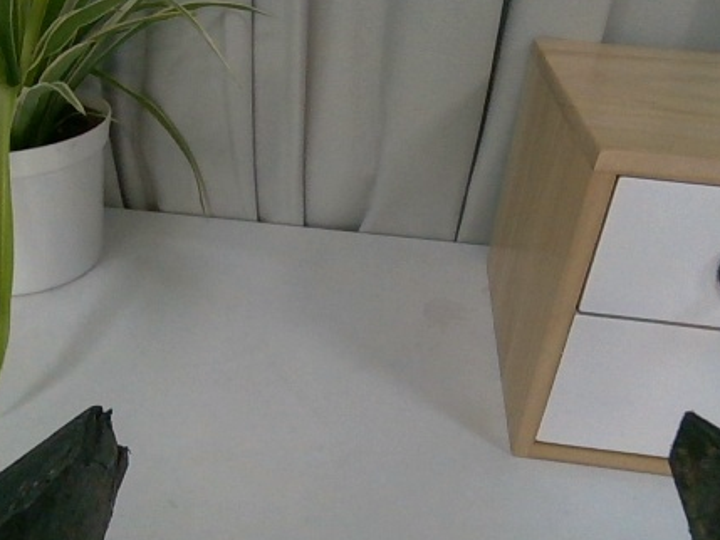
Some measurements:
1. How far is the drawer seen at (670, 230) in front of your fingers, counting only the gripper's forward direction (meters)?
0.24
2. I need to center on the drawer seen at (670, 230). Shift left or right?
right
